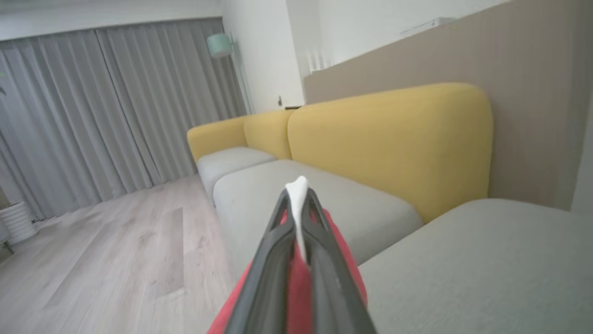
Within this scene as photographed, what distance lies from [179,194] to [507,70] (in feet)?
8.930

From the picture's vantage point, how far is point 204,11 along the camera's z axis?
3001mm

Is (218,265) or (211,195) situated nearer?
(218,265)

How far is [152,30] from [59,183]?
7.336 ft

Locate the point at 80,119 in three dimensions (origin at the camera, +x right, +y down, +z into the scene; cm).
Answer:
(-263.8, -70.5, 265.4)

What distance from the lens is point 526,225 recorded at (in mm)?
468

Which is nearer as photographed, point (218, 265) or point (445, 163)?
point (445, 163)

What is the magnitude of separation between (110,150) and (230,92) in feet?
5.802

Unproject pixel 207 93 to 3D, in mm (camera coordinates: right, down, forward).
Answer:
(-1286, -1212, 3240)

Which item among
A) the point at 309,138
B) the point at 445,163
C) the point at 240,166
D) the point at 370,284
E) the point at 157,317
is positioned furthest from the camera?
the point at 240,166

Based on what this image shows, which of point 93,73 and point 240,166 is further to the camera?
point 93,73

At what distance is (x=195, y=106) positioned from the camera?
3.204 meters

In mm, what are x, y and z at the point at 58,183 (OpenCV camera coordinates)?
(-2931, 73, 2650)

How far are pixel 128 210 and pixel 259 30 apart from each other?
2.280 meters

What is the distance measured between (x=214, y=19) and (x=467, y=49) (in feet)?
11.245

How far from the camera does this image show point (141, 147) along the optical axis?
9.827 feet

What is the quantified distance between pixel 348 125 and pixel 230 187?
69.1 cm

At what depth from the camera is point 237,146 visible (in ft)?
8.774

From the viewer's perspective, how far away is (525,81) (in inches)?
26.60

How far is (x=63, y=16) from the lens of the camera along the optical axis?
2349 mm

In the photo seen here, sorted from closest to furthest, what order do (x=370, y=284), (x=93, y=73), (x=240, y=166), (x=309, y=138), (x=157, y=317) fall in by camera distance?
(x=370, y=284), (x=157, y=317), (x=309, y=138), (x=240, y=166), (x=93, y=73)

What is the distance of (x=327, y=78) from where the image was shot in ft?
5.080

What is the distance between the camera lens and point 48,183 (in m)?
2.602
